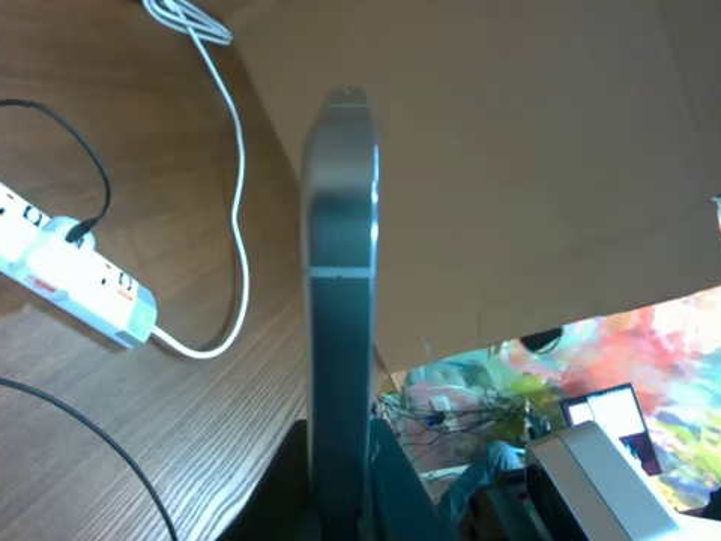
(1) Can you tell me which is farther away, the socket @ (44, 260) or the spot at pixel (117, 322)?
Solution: the spot at pixel (117, 322)
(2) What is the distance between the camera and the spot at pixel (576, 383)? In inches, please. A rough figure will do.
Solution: roughly 93 inches
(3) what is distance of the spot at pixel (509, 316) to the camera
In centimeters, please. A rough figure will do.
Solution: roughly 94 centimeters
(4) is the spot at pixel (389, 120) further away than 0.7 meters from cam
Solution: yes
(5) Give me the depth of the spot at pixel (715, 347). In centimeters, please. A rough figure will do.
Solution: roughly 218 centimeters
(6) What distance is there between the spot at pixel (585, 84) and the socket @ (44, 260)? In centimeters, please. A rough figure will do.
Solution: roughly 79 centimeters
